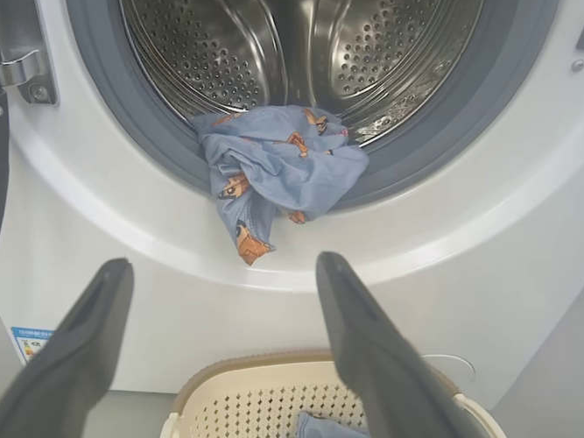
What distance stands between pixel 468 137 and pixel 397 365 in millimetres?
326

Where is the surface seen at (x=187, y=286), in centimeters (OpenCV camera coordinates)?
(-10.2, 6.7, 41.2)

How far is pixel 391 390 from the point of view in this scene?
0.237 ft

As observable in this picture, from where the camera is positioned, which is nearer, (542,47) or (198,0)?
(542,47)

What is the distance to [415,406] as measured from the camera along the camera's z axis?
0.225ft

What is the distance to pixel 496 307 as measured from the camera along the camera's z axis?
1.498 feet

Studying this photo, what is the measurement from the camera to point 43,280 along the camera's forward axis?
1.305 ft

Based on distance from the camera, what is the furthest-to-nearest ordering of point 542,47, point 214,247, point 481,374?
1. point 481,374
2. point 214,247
3. point 542,47

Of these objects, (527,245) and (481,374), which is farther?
(481,374)

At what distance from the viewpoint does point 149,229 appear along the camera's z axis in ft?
1.274

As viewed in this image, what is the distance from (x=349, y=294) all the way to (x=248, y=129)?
28.7cm

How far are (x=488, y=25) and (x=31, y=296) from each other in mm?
472

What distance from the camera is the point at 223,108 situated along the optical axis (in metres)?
0.694

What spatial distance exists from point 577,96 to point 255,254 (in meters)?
0.272

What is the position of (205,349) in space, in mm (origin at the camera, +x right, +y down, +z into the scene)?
(-96, 146, 470)

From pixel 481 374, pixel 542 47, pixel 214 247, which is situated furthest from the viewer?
pixel 481 374

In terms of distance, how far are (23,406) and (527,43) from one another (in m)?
0.364

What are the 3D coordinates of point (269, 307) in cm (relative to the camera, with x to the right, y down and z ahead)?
(-2.3, 9.0, 43.5)

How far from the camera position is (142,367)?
0.486 meters

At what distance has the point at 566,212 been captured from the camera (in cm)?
38.9

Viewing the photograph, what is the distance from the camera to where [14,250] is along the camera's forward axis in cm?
37.4

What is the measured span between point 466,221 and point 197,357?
31.4 centimetres

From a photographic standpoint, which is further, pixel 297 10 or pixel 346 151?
pixel 297 10
